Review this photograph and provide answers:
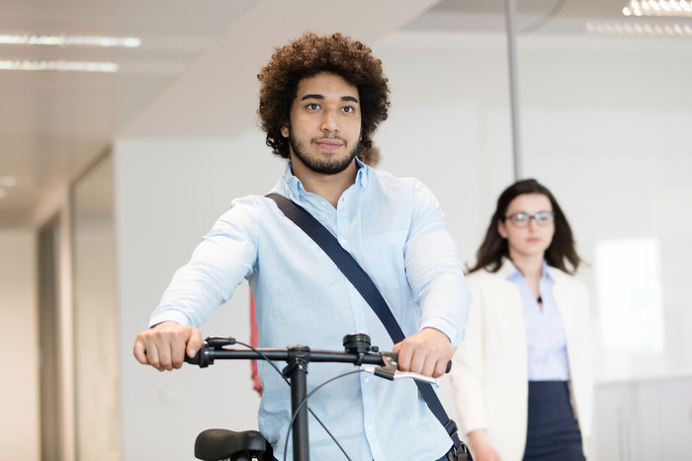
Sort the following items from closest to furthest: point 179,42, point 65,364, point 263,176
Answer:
point 179,42, point 263,176, point 65,364

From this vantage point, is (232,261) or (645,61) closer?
(232,261)

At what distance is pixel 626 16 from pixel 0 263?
35.7 feet

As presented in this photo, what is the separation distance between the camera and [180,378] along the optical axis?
6.49 meters

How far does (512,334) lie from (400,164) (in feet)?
6.78

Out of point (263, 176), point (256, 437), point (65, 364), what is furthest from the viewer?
point (65, 364)

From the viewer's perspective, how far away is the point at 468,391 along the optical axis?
3.44 m

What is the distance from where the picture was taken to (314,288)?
1.84 m

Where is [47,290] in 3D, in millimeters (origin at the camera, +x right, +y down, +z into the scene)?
(-4337, 877, 12617)

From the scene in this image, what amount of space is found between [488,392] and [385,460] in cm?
178

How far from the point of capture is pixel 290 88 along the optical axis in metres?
2.22

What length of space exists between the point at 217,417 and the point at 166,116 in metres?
2.28

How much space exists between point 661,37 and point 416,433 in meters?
3.40

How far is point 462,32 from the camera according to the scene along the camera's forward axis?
496 centimetres

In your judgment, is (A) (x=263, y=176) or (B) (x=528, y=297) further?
(A) (x=263, y=176)

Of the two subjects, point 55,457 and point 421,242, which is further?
point 55,457

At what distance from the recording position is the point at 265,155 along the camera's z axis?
6703mm

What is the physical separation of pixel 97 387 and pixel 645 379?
5212 millimetres

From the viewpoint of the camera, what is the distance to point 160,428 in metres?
6.46

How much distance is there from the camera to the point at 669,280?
441 cm

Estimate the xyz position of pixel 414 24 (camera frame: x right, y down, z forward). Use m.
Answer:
(0.41, -1.22, 5.14)

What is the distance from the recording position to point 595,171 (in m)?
4.62

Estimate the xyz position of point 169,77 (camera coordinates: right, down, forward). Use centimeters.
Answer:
(-103, -90, 507)
